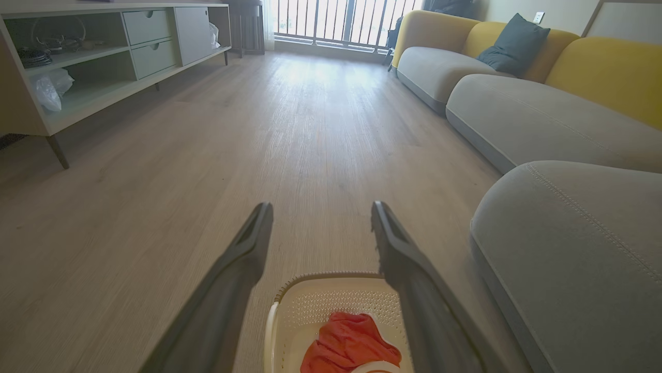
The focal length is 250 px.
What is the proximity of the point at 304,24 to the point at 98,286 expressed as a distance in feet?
10.976

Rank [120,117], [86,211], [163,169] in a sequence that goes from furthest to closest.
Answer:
1. [120,117]
2. [163,169]
3. [86,211]

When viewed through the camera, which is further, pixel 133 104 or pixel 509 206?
pixel 133 104

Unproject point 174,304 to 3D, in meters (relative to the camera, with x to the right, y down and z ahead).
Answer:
(-0.339, 0.277, 0.547)

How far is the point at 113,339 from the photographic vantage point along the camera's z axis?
478mm

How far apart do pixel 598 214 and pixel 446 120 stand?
1.436 meters

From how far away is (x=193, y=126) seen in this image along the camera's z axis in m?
1.241

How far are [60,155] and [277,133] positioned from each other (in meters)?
0.814

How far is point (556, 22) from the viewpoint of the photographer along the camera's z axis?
1692mm

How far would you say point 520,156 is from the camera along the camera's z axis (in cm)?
101.1

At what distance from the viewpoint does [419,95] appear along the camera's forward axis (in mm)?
1997

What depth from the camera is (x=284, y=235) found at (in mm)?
739

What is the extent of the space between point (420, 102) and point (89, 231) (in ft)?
6.689

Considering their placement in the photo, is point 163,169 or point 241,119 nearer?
point 163,169

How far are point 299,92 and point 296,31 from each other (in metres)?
1.775

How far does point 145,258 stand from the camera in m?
0.632

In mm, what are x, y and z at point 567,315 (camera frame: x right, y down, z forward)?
(397, 229, 398)

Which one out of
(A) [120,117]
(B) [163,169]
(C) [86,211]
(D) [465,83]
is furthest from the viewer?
(D) [465,83]

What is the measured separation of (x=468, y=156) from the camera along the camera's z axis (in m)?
1.312

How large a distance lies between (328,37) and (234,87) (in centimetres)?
192.0

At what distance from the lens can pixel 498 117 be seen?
1.146 m

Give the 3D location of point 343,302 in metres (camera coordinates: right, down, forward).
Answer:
(0.030, 0.252, 0.513)

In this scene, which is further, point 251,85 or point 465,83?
point 251,85
